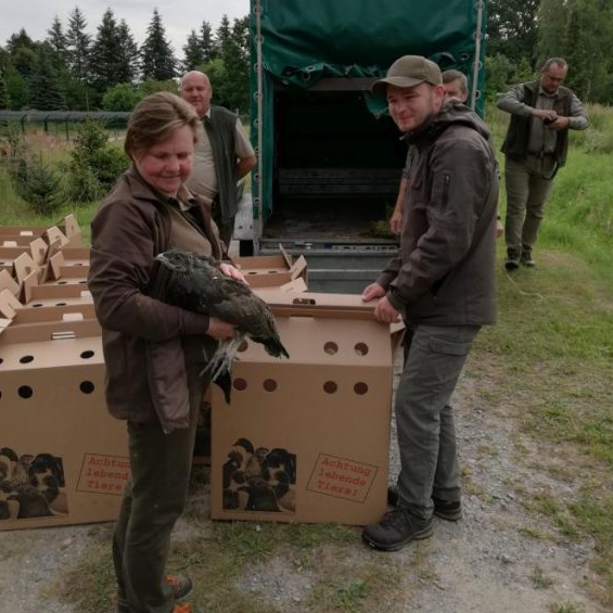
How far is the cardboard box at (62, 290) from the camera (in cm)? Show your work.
Endpoints: (23, 297), (90, 291)
True size: about 36.0 cm
Size in pixels = sqrt((90 - 23)^2 + (297 - 291)^2) = 67 px
Focal length: about 630 px
Distance from the camera = focal length * true size / size in pixels = 630 * 36.0 / 67 = 338.5 cm
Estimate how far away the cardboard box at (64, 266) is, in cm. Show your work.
Endpoints: (47, 265), (89, 265)
True size: about 25.2 cm
Size in pixels = 89 - 47 = 42 px
Distance from the camera = focal length * true size / size in pixels = 630 * 25.2 / 42 = 378.0 cm
